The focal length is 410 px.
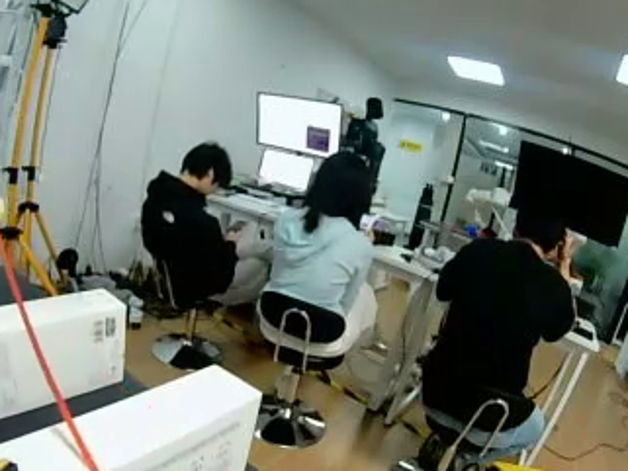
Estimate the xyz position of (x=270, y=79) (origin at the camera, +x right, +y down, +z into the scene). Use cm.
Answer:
(-36.1, -147.7, 367.5)

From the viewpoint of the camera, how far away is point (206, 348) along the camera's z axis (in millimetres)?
2002

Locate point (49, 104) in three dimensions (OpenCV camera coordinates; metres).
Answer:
(-1.516, -0.843, 2.006)

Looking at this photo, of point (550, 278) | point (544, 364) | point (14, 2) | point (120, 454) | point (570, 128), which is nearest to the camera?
point (120, 454)

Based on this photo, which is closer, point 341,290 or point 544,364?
point 341,290

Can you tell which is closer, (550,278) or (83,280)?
(550,278)

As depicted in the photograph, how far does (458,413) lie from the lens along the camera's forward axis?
1192 mm

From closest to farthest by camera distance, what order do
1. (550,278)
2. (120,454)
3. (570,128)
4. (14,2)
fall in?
1. (120,454)
2. (550,278)
3. (14,2)
4. (570,128)

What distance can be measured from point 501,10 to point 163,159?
2860mm

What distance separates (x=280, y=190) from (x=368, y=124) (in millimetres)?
1158

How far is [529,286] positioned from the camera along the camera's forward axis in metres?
1.159

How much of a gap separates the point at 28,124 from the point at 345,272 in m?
1.984

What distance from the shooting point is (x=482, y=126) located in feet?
17.676

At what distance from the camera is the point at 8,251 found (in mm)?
1569

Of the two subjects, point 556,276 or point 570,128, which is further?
point 570,128

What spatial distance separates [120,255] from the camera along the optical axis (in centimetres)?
275.0

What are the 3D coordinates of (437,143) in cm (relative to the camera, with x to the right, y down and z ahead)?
(176.8, -132.9, 562.1)

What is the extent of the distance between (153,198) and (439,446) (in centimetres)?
156.1

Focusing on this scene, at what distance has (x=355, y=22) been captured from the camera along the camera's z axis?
3876 mm

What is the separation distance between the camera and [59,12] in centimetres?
147.4

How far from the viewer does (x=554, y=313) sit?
1.135 meters

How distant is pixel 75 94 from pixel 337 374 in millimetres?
2309

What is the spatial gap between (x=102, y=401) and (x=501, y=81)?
16.442 feet
